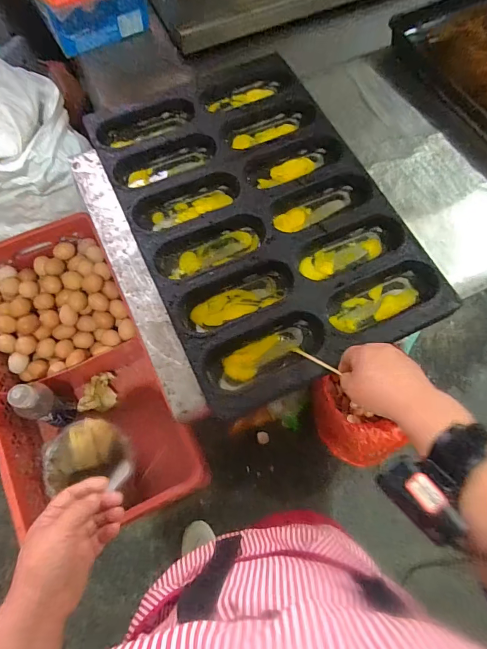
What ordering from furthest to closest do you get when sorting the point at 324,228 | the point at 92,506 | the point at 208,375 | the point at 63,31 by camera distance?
the point at 63,31, the point at 324,228, the point at 208,375, the point at 92,506

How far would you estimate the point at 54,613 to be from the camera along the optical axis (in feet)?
1.13

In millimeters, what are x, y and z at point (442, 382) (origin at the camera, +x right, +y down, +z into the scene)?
(673, 195, 1334)

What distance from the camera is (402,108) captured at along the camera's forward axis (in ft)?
2.57

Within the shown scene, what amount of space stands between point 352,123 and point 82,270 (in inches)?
26.39

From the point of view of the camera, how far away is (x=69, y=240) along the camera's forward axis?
96.2 centimetres

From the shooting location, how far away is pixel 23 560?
0.35 metres

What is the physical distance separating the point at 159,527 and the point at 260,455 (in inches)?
14.49

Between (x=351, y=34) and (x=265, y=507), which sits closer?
(x=351, y=34)

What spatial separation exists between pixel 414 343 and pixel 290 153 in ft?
2.98

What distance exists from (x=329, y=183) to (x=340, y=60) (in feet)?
1.07

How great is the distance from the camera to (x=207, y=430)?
125.2cm

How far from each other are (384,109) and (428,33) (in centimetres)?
27.2

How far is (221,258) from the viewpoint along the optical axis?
2.142 ft

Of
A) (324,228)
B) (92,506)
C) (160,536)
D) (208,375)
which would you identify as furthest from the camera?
(160,536)

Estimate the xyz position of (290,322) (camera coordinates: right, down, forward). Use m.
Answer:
(0.072, -0.003, 0.599)

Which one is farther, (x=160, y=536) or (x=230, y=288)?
(x=160, y=536)

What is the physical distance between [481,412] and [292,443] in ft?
2.15

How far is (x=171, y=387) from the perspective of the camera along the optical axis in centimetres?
58.4

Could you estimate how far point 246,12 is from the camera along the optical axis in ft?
2.67

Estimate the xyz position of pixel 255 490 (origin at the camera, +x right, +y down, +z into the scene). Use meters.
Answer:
(0.039, 0.521, 1.242)

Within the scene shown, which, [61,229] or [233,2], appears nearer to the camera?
[233,2]

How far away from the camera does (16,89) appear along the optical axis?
2.671 ft
